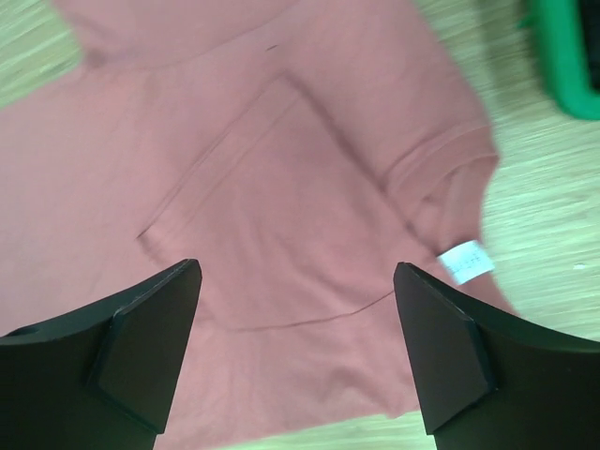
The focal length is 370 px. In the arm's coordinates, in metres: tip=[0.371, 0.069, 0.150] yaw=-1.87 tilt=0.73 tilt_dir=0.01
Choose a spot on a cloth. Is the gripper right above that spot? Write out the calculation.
Cloth: at (298, 145)
Spot straight below the gripper: (346, 216)
Error right in the image ≈ -0.036 m
Error up in the image ≈ 0.053 m
Image right, in the arm's axes = (cos(yaw), sin(yaw)) = (cos(-1.87), sin(-1.87)) = (-0.295, -0.956)
Image up, in the arm's axes = (-sin(yaw), cos(yaw)) = (0.956, -0.295)
Move = error right · image right + error up · image up = -0.036 · (-0.295, -0.956) + 0.053 · (0.956, -0.295) = (0.061, 0.019) m
Goal = tip + move = (0.371, 0.069) + (0.061, 0.019) = (0.432, 0.088) m
Length of the move = √(0.061² + 0.019²) = 0.064 m
Lined up (within 0.02 m)? 0.064 ≥ 0.02, so no
